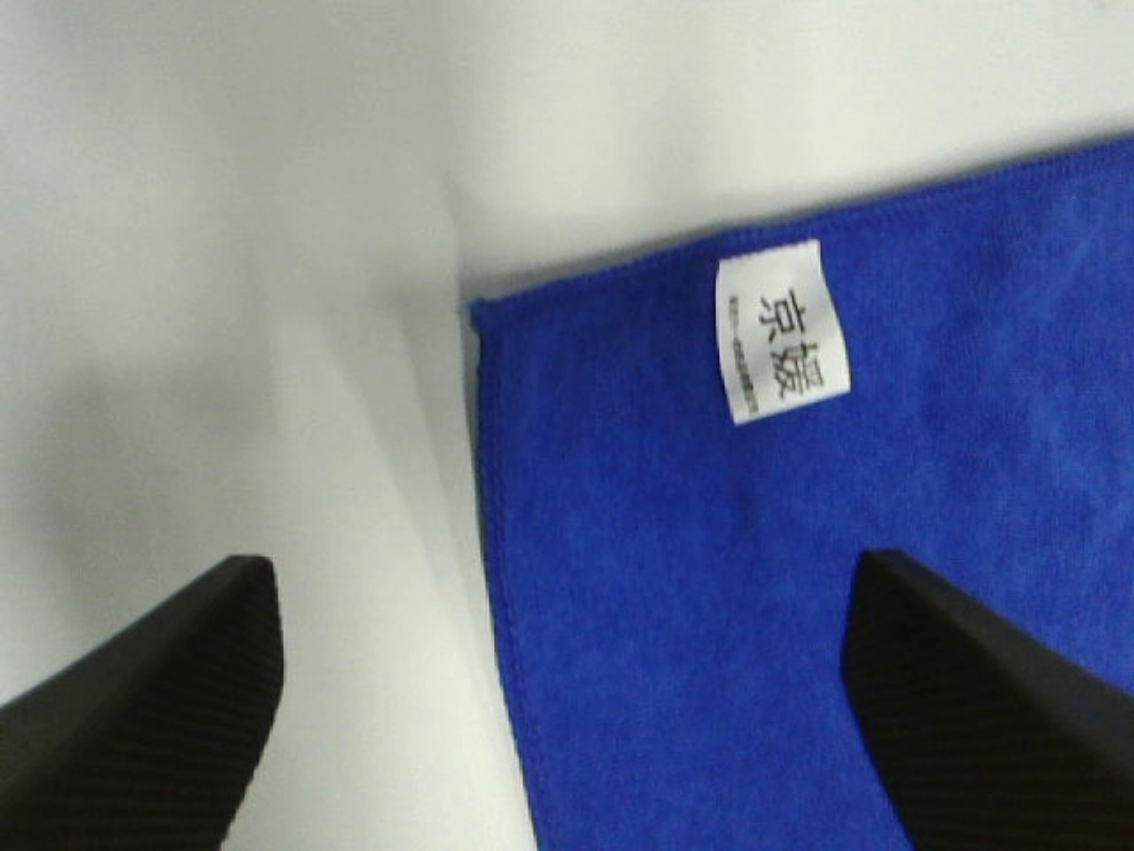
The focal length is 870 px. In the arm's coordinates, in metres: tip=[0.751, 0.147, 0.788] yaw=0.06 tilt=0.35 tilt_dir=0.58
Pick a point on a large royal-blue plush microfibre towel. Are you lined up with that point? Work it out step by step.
Large royal-blue plush microfibre towel: at (670, 548)
Going straight down, the gripper lands at: (467, 488)
Error right in the picture ≈ 0.045 m
Error up in the picture ≈ -0.017 m
Picture right, in the arm's axes = (cos(yaw), sin(yaw)) = (cos(0.06), sin(0.06)) = (0.998, 0.060)
Picture up, in the arm's axes = (-sin(yaw), cos(yaw)) = (-0.060, 0.998)
Move = error right × picture right + error up × picture up = 0.045 × (0.998, 0.060) + (-0.017) × (-0.060, 0.998) = (0.046, -0.014) m
Goal = tip + move = (0.751, 0.147) + (0.046, -0.014) = (0.797, 0.133) m
Length of the move = √(0.046² + (-0.014)²) = 0.048 m
Lined up (within 0.02 m)? 0.048 ≥ 0.02, so no
